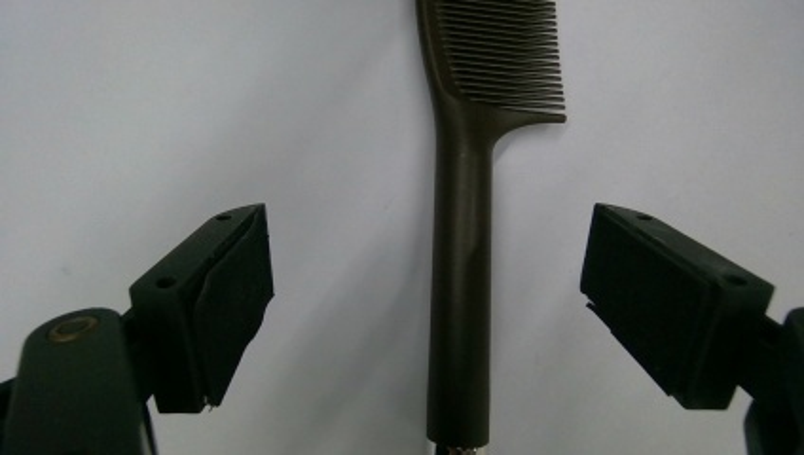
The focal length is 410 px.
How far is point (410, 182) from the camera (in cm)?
14.5
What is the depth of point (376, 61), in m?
0.149
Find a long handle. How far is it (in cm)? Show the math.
Pixel: (461, 239)
Opposite edges: (433, 285), (490, 286)
Apparent size = sqrt((490 - 433)^2 + (286 - 285)^2) = 57 px
Real size ≈ 1.8 cm
Depth = focal length * real size / apparent size = 410 * 1.8 / 57 = 12.9 cm
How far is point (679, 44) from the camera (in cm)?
15.3
